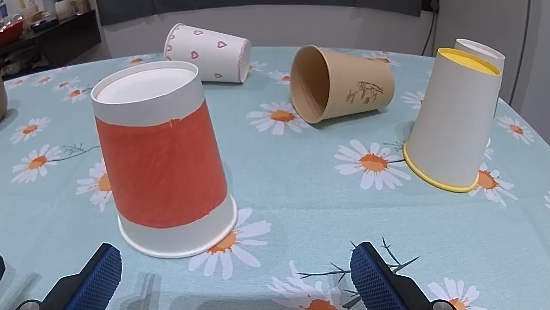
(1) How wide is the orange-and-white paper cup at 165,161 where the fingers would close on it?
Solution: approx. 58 millimetres
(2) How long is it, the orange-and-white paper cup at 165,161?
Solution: approx. 108 millimetres
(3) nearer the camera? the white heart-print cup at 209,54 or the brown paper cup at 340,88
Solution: the brown paper cup
